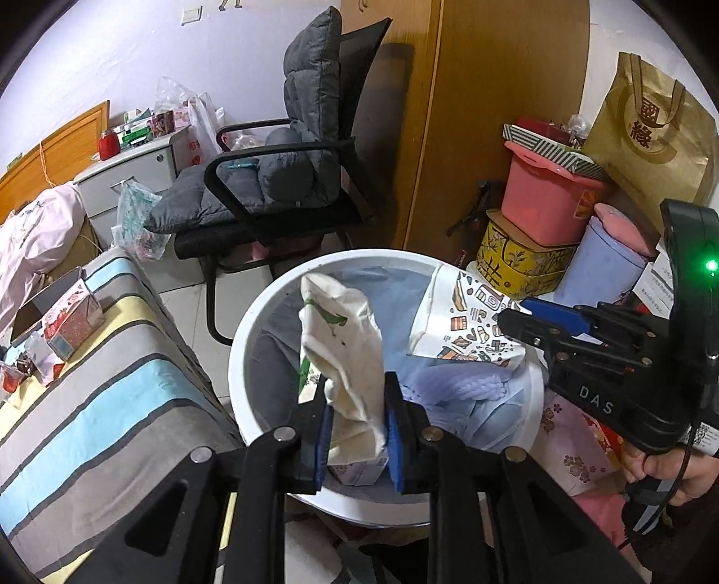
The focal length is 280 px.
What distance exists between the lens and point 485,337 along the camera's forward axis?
0.557ft

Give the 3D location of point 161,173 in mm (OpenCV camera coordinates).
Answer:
(-569, -398, 591)

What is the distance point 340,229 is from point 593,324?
534 mm

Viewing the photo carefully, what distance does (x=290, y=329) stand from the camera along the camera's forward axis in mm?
246

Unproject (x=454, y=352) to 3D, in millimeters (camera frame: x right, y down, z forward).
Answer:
(65, 29, 171)

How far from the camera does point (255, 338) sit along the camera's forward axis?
0.643ft

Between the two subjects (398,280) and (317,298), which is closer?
(317,298)

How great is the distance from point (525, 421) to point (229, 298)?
937 millimetres

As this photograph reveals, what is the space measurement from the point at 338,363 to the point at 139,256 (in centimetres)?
94.0

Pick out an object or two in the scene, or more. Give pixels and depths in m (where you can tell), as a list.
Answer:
- crumpled white bag (342,342): 0.110 m
- bin (252,342): 0.191 m
- carton (74,315)

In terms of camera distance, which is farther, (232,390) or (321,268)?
(321,268)

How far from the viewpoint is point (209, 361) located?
730 millimetres

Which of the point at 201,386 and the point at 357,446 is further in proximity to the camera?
the point at 201,386

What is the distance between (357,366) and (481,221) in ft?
2.228

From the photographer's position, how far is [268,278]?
0.980 meters

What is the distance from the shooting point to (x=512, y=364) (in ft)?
0.547

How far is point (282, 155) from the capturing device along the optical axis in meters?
0.448

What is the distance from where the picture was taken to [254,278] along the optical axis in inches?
38.34
